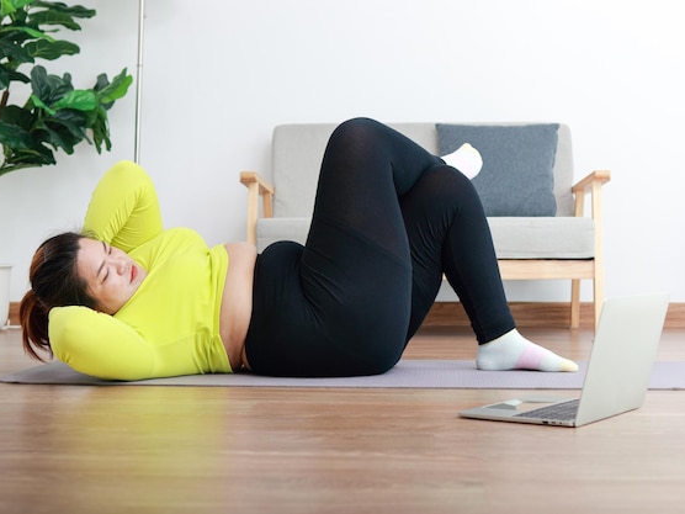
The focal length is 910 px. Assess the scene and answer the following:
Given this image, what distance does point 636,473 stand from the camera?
1.13 metres

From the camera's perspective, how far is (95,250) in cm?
194

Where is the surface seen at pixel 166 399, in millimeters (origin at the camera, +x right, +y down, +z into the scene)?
(-337, 275, 1748)

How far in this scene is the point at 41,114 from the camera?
3.89 metres

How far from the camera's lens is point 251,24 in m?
4.28

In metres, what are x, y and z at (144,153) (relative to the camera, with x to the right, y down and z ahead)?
(-0.94, -0.49, 4.32)

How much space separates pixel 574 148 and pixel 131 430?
3.18m

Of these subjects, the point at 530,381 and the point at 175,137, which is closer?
the point at 530,381

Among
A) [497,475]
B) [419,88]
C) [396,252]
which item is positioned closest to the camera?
[497,475]

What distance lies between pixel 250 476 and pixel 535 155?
3028mm

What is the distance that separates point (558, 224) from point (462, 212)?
151 cm

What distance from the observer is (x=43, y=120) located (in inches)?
152

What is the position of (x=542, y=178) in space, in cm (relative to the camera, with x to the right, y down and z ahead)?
(86, -34, 388)

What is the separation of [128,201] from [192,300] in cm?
32

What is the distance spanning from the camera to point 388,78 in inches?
167

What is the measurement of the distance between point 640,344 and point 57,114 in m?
3.01

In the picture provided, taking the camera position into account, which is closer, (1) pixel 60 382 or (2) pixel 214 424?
(2) pixel 214 424

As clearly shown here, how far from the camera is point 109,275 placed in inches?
76.4

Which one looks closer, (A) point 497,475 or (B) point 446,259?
(A) point 497,475

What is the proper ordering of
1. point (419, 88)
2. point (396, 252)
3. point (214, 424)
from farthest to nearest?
point (419, 88)
point (396, 252)
point (214, 424)

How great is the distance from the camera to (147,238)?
7.20ft

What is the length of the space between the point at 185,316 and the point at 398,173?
56 cm

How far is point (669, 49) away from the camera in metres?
4.14
